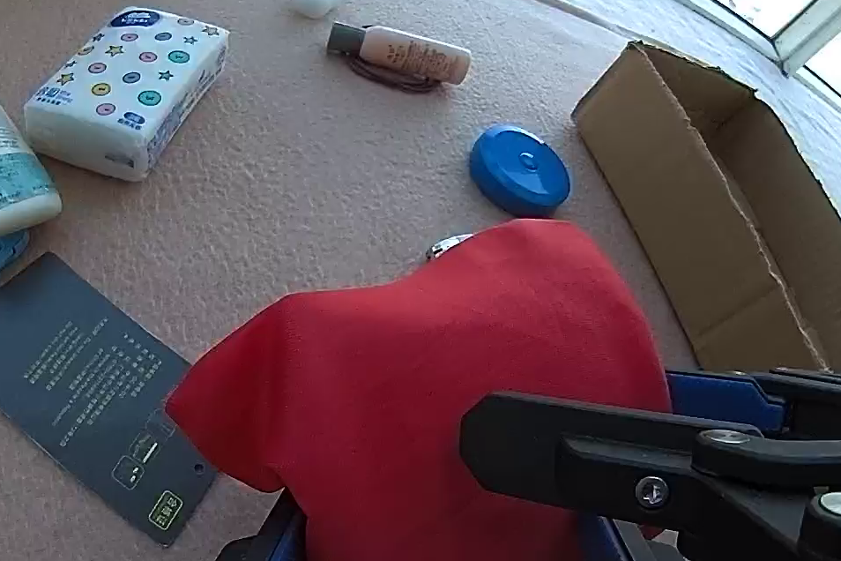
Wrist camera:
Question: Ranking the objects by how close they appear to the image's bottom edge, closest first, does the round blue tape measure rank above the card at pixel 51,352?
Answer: no

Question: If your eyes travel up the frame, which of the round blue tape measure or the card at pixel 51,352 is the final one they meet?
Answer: the round blue tape measure

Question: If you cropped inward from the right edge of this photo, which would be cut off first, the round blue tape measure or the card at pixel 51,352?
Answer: the round blue tape measure

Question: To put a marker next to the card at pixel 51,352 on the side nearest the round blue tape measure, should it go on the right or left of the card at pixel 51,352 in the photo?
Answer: right

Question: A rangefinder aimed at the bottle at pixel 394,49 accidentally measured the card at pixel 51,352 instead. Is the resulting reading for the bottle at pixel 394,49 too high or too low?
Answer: too low

